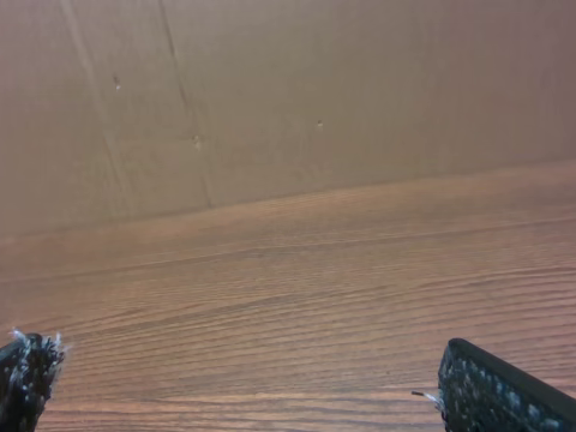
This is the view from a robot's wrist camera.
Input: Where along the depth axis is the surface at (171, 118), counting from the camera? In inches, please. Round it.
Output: Looks like 23 inches.
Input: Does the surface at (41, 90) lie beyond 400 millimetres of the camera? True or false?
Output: True
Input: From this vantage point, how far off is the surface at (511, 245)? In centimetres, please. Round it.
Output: I'd estimate 43 centimetres.
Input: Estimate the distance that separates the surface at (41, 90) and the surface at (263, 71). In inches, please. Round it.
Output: It comes to 14 inches.
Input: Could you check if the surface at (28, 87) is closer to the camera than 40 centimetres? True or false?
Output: False
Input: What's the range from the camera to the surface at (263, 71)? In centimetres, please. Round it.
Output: 56 centimetres.
